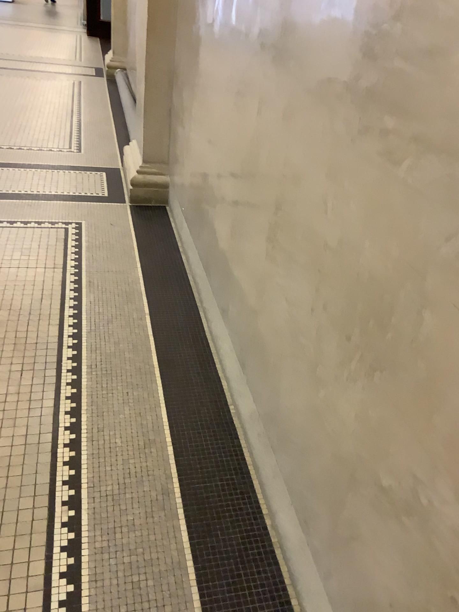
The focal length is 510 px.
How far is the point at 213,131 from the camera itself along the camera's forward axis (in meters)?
2.21

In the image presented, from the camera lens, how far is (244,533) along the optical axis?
163 centimetres

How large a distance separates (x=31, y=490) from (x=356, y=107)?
1.50 meters

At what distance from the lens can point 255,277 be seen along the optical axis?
5.68 ft

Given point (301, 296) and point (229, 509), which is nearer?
point (301, 296)

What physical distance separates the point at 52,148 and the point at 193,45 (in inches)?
93.1

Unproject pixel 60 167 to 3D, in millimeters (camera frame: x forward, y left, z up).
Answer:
(4086, 1369, 1098)

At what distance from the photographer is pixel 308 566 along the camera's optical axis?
137cm

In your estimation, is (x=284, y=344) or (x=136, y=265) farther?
(x=136, y=265)

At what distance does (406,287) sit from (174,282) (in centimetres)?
205

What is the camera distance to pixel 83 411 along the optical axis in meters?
1.99

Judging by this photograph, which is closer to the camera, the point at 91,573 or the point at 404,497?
the point at 404,497

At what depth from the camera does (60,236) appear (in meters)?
3.13

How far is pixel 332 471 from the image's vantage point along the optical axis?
3.98 feet

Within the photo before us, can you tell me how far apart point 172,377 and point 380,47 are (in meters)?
1.58

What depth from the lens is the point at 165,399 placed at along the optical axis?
2.10m

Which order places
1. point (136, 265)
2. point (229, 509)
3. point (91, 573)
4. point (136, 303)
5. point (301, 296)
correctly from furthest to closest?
1. point (136, 265)
2. point (136, 303)
3. point (229, 509)
4. point (91, 573)
5. point (301, 296)

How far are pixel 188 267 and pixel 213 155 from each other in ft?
2.55

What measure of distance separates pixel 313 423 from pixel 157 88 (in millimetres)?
2760

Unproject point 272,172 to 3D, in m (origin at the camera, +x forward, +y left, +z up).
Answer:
(1.54, -0.13, 0.40)

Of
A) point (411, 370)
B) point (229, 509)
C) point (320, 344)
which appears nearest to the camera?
point (411, 370)

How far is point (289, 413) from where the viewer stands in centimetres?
147

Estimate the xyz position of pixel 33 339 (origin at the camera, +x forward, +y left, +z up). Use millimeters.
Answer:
(2289, 885, -158)
